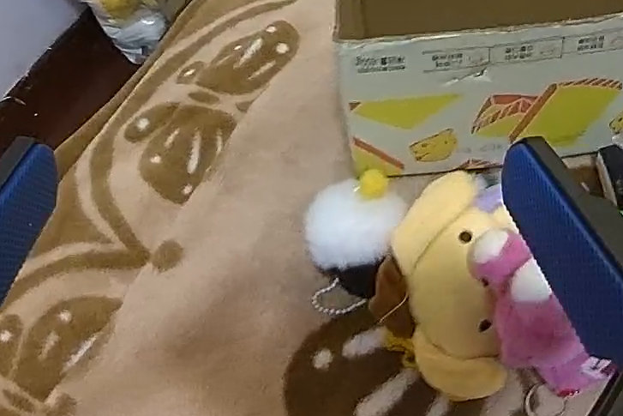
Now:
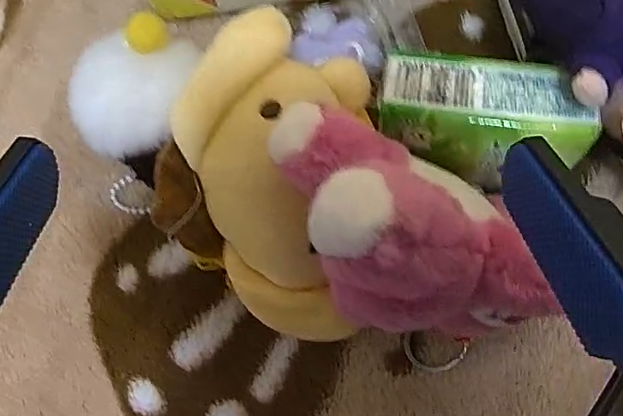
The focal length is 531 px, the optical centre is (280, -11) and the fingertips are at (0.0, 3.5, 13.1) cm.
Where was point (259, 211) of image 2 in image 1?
[449, 303]
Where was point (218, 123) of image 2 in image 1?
[429, 245]
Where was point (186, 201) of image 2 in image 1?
[398, 296]
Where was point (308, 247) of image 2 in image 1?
[482, 326]
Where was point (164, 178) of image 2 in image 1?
[384, 282]
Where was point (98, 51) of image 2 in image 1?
[331, 193]
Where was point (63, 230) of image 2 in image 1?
[272, 323]
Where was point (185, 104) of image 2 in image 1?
[404, 232]
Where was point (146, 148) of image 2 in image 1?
[367, 262]
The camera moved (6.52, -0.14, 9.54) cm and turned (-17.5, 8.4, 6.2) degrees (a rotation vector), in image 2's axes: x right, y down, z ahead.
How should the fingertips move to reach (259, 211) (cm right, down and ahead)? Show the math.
Same point in image 1: (449, 303)
Lens distortion: too large to triangulate
Estimated depth ≈ 15.7 cm
Right of the camera ≈ -0.7 cm
Down from the camera ≈ 7.0 cm
Offset = (right, down, depth) - fingertips = (-0.7, 7.0, 15.7) - (0.0, 3.5, 13.1) = (-0.7, 3.5, 2.6) cm
Between the fingers? no
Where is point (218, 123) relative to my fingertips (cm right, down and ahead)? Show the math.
Same point in image 1: (429, 245)
Lens distortion: too large to triangulate
Estimated depth ≈ 16.7 cm
Right of the camera = (x - centre x) · depth / focal length = (218 - 280) · 16.7 / 531 = -1.9 cm
Down from the camera = (y - centre y) · depth / focal length = (123 - (-11)) · 16.7 / 531 = 4.2 cm
Offset = (right, down, depth) - fingertips = (-1.9, 4.2, 16.7) - (0.0, 3.5, 13.1) = (-1.9, 0.7, 3.6) cm
Between the fingers? no
